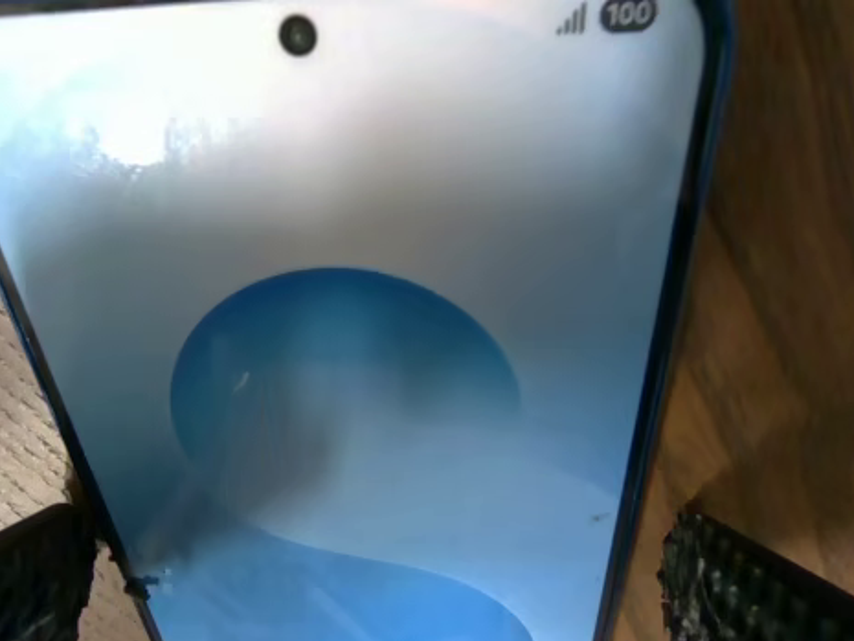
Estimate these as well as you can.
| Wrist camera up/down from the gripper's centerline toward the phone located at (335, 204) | Up |
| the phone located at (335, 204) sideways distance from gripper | 4 millimetres left |
